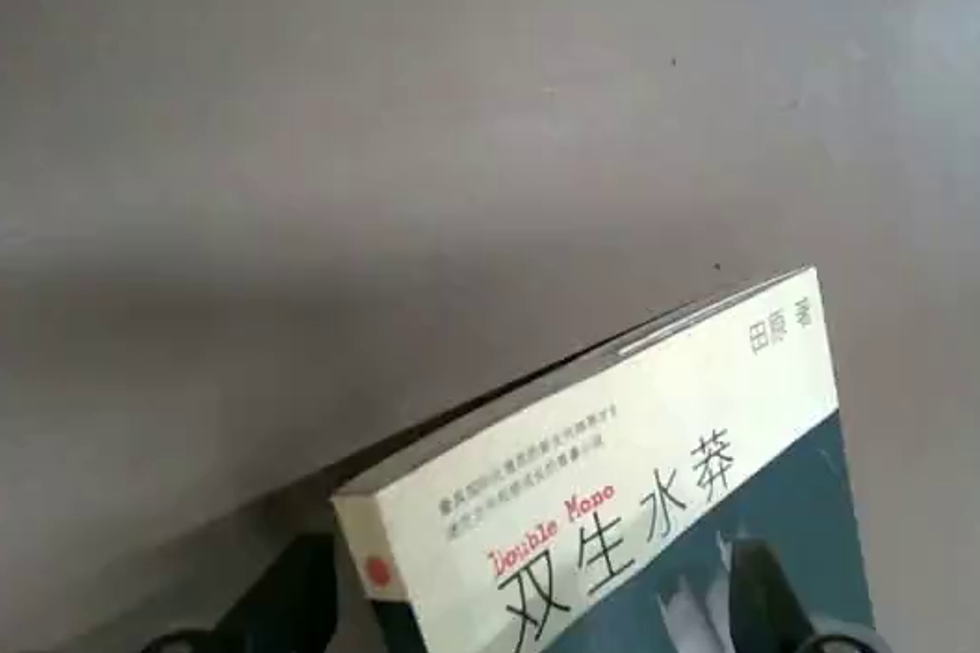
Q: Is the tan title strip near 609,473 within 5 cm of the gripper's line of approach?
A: Yes.
